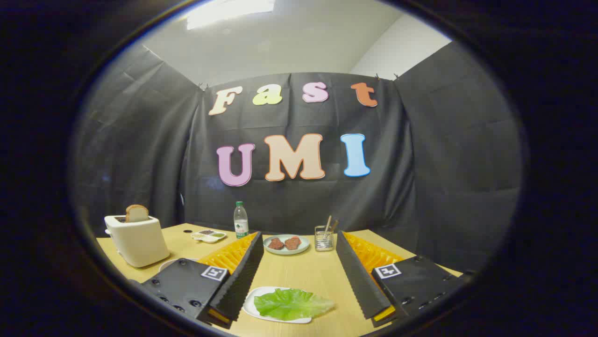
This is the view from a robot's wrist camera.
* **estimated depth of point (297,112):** 41.7 in.
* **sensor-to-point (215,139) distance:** 42.0 in.
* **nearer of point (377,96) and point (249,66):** Point (377,96).
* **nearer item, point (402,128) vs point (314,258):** Point (314,258).
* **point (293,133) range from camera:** 40.8 in.
